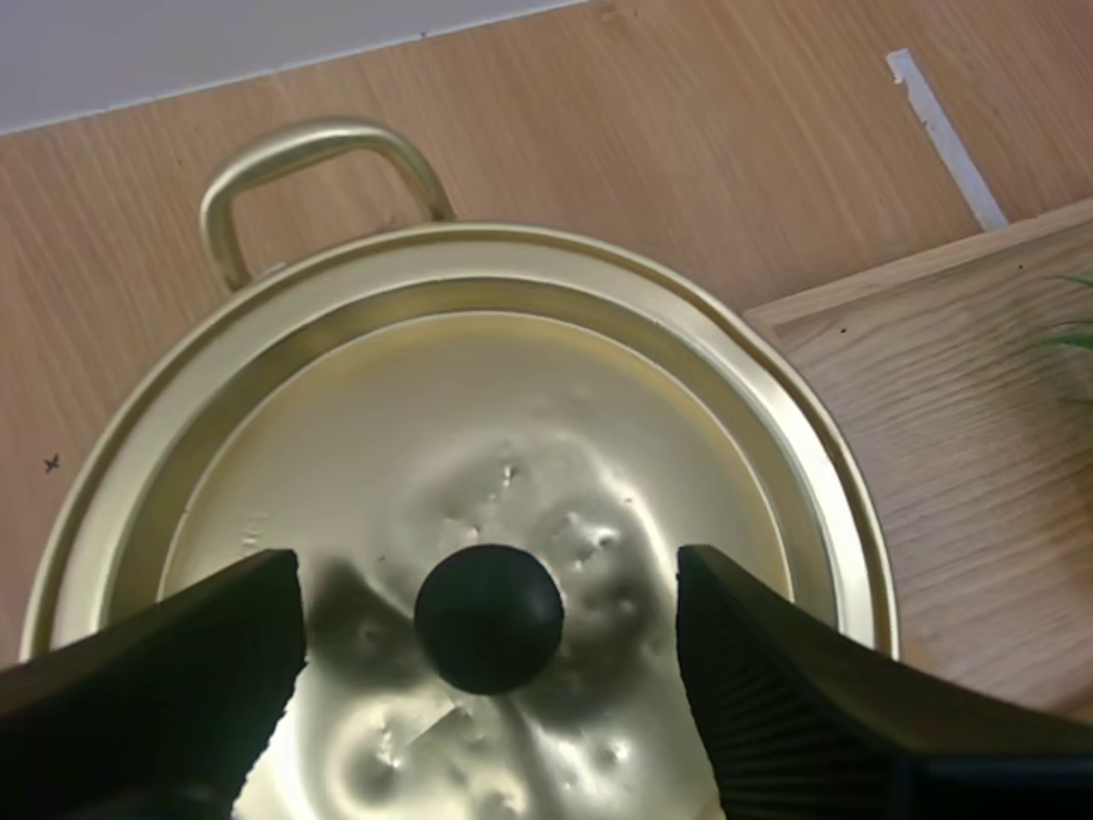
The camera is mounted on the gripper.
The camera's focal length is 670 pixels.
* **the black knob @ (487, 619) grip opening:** 2.4 cm
